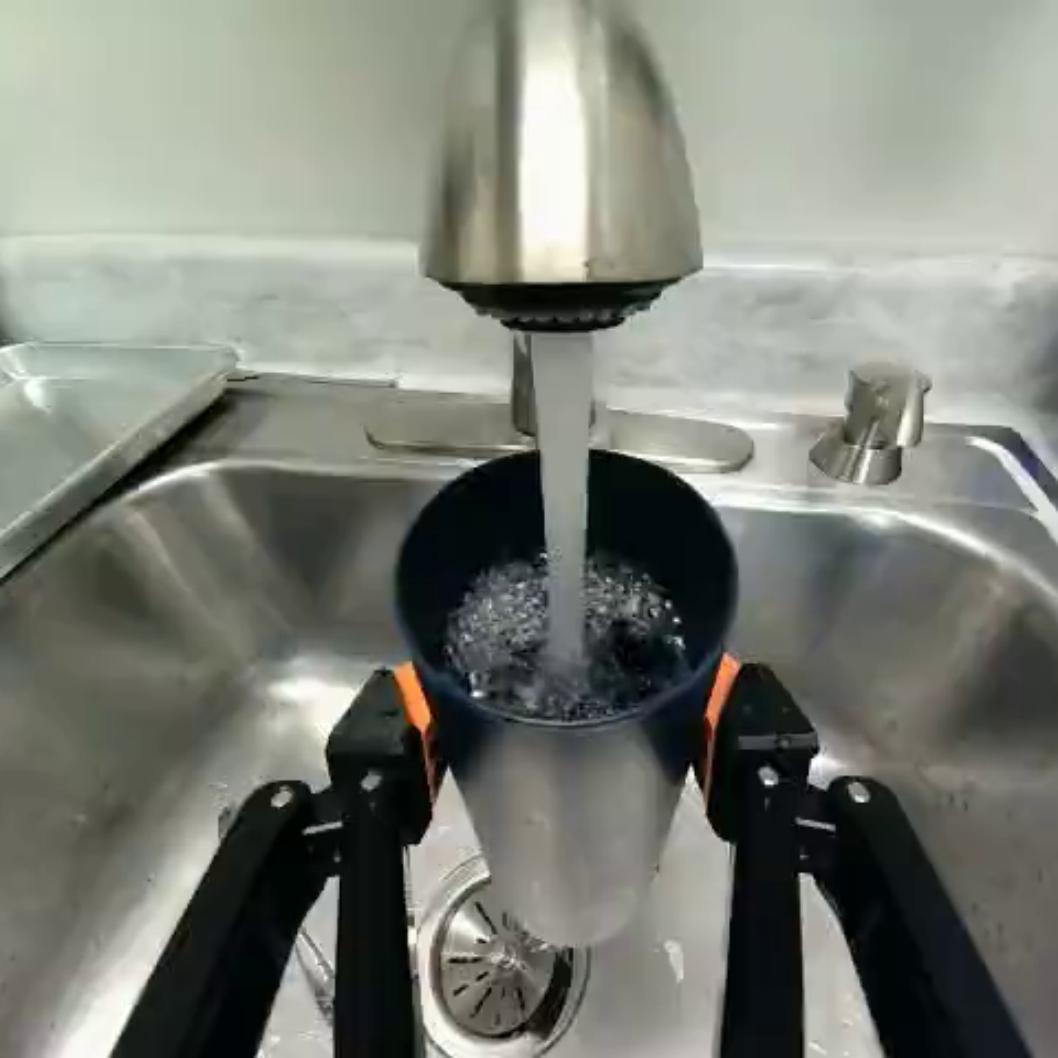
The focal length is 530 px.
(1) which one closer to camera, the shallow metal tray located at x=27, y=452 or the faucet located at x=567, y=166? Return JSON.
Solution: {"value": "faucet"}
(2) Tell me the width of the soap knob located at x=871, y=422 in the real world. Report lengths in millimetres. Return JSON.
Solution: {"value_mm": 45}
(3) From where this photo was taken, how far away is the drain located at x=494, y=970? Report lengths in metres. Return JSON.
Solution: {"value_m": 0.329}
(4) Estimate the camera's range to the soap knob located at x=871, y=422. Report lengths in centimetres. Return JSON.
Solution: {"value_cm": 30.4}
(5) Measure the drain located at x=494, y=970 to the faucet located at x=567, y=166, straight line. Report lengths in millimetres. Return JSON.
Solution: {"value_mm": 411}
